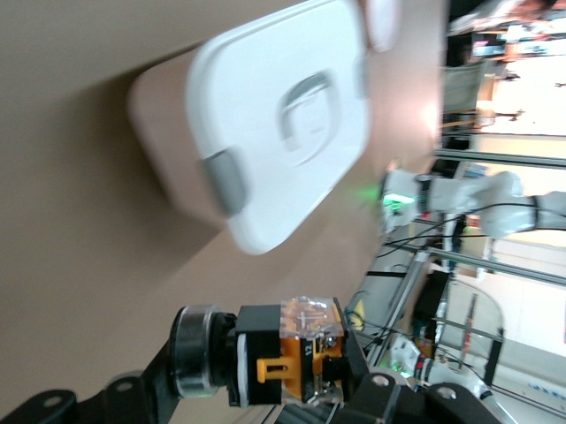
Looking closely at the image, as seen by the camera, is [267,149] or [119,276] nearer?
[267,149]

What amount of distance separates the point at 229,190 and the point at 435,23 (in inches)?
57.41

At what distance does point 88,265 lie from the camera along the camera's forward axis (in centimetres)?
38.8

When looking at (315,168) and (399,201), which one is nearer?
(315,168)

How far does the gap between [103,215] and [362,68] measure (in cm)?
41.1

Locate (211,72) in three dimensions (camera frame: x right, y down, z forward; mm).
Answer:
(-63, -122, 291)

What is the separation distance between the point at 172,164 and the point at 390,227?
3.300 ft

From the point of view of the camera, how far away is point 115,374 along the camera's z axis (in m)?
0.44

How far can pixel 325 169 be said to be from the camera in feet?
1.58

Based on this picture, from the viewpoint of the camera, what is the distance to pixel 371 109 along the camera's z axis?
3.239ft

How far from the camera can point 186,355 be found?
12.5 cm

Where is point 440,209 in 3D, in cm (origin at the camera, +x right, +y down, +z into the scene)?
(49.4, -2.0, 108.7)

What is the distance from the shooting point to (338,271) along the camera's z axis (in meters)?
0.98

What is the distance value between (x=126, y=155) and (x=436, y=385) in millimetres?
398

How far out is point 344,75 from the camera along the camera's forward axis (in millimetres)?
476

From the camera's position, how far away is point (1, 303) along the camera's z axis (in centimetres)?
32.5

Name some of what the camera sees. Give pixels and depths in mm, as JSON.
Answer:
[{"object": "switch", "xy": [285, 352], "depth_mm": 126}]

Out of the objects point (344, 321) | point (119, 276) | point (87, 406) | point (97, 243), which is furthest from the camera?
point (119, 276)
